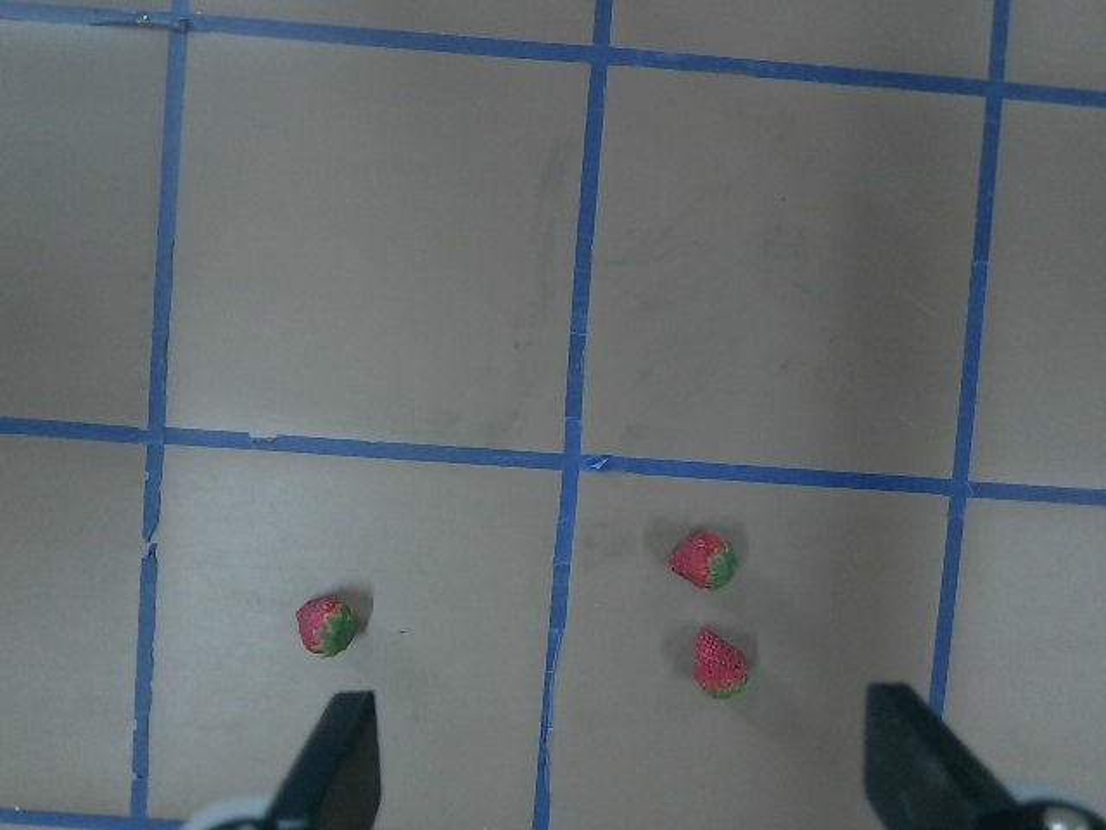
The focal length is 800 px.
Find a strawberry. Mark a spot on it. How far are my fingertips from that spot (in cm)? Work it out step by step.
Where the fingertips would meet: pixel (616, 706), depth ≈ 16.0 cm
Strawberry: pixel (704, 561), depth ≈ 45.8 cm
Forward = object depth - fingertip depth = 45.8 - 16.0 = 29.8 cm
Right of the fingertips ≈ 7.3 cm
Down from the fingertips ≈ 2.4 cm
Distance = sqrt(forward^2 + right^2 + down^2) = sqrt(29.8^2 + 7.3^2 + 2.4^2) = 30.8 cm
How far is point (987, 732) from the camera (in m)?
0.499
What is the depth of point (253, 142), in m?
0.461
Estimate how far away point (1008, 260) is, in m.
0.479
